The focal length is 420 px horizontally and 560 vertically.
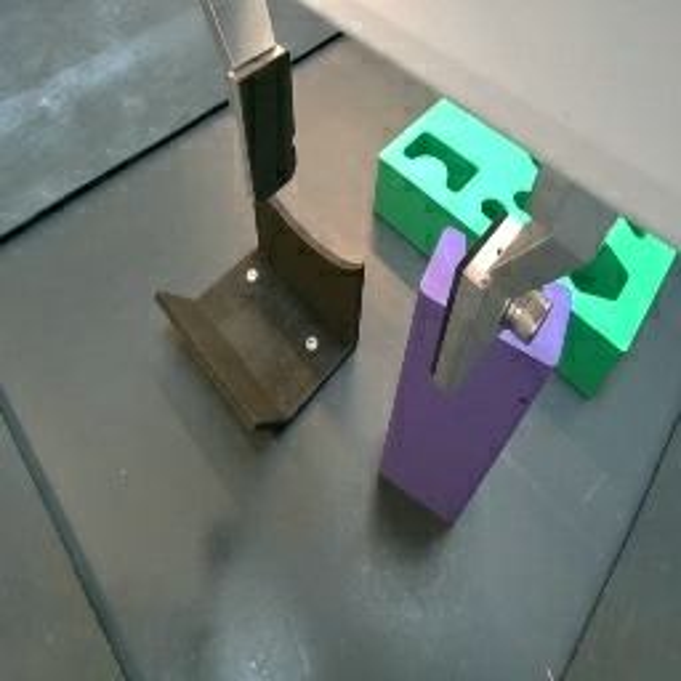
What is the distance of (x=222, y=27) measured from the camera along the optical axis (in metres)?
0.127

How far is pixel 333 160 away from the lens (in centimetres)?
44.9

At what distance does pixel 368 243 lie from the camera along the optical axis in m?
0.397

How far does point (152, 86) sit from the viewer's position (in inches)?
17.54

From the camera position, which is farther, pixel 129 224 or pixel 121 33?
pixel 121 33

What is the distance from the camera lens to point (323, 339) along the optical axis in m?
0.338

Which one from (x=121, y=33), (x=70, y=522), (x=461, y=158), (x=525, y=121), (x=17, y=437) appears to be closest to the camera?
(x=525, y=121)

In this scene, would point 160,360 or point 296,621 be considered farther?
point 160,360

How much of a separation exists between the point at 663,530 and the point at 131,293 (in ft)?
1.375

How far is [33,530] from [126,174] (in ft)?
0.935

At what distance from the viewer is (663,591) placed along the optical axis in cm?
23.9

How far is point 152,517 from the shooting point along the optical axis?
11.02 inches

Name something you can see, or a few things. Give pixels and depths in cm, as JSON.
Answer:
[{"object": "dark fixture", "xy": [277, 323], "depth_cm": 34.4}]

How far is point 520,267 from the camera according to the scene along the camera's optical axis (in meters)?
0.101

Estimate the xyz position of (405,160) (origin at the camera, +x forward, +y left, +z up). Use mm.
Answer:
(373, -66, 121)

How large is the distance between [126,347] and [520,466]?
1.033ft

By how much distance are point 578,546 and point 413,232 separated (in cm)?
23.0

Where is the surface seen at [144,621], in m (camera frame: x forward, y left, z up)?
(0.252, 0.115, -0.129)
